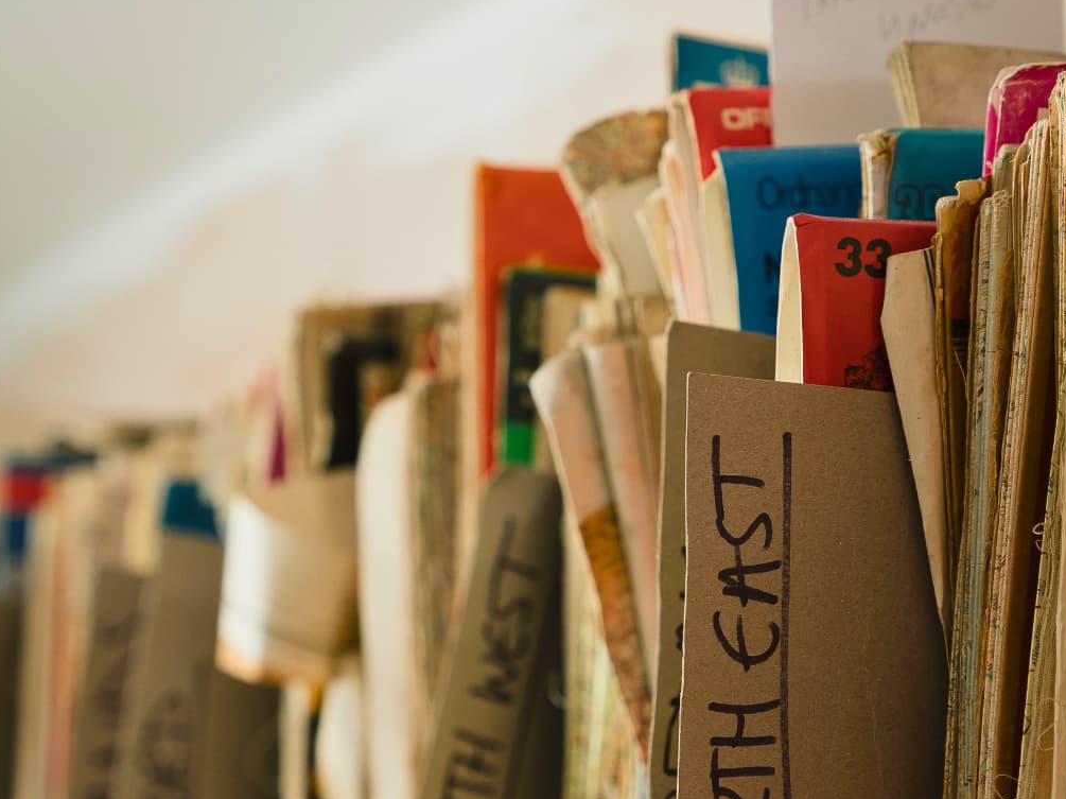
Prompt: Tell me the distance from the viewpoint to the blue booklet at pixel (770,210).
Response: 823 mm

